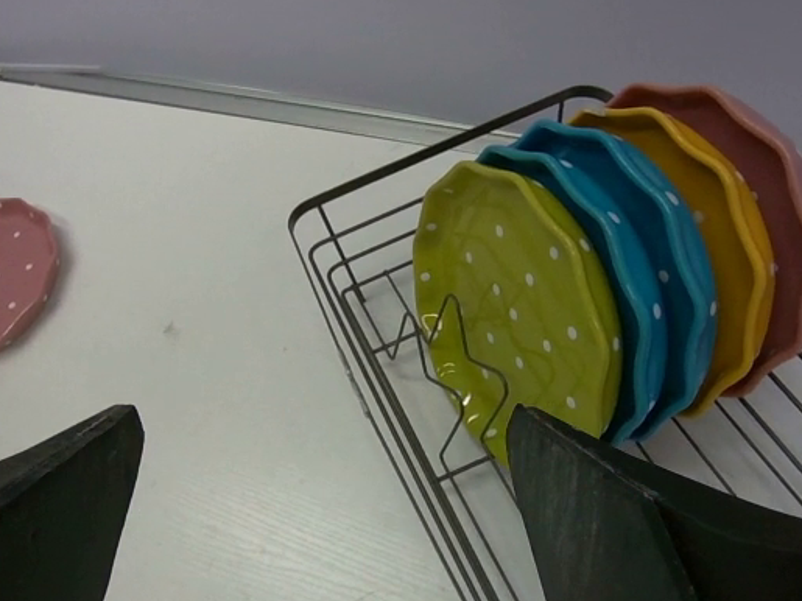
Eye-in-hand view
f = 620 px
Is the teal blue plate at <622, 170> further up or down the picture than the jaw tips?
up
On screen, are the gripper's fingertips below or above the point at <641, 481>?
above
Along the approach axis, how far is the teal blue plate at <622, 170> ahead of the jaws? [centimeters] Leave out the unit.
17.7
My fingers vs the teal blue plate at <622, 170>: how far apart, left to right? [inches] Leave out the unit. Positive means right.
5.8
